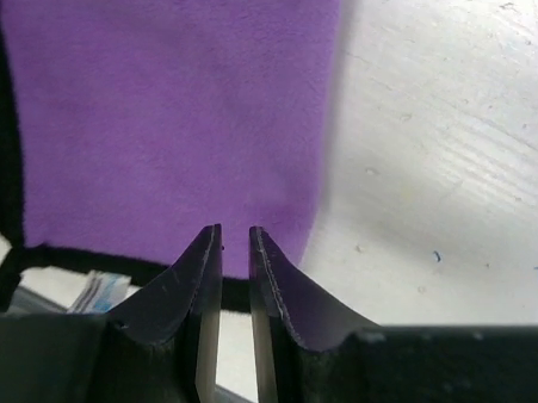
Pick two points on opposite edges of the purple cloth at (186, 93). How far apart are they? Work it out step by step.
Physical size ≈ 12.8 cm
Edges: (14, 87), (327, 98)
Size in the image = √((327 - 14)² + (98 - 87)²) = 313 px
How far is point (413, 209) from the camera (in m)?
0.188
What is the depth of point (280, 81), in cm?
17.0
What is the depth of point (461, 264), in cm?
19.3
